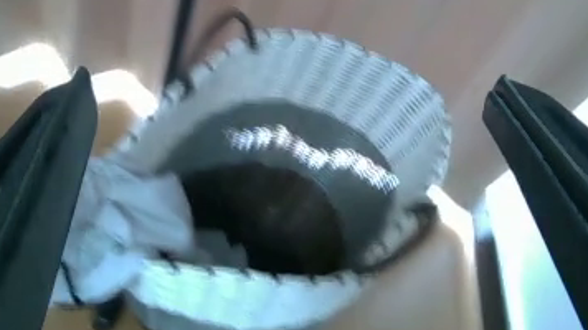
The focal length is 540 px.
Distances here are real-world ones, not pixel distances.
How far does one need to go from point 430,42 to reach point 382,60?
0.706 feet

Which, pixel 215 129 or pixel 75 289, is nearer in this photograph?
pixel 75 289

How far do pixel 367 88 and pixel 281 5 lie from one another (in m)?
0.216

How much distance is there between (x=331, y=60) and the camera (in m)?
0.792

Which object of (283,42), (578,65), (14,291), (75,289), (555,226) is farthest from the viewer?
(578,65)

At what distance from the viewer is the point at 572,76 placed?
0.957 m

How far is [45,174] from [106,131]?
96.0cm

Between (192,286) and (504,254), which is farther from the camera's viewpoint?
(504,254)

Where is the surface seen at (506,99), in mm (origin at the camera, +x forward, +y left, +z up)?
(175, -68, 21)

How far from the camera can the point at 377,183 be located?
0.832 meters

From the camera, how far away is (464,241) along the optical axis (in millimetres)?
1196

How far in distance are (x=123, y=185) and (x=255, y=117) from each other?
427 millimetres

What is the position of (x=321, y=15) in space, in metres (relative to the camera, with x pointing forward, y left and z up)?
(0.902, -0.046, 0.257)

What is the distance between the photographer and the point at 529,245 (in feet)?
3.493

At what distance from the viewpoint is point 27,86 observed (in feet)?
3.399

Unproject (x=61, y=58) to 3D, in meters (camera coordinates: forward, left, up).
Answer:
(1.032, 0.472, 0.215)

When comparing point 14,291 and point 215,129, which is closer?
point 14,291

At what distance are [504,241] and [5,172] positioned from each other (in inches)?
43.25

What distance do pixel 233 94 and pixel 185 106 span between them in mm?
111

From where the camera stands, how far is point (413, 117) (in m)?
0.766

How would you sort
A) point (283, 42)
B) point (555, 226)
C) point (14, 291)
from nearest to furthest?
point (14, 291) → point (555, 226) → point (283, 42)

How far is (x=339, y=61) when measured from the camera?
79.3 centimetres

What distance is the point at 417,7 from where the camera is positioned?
89.4 centimetres
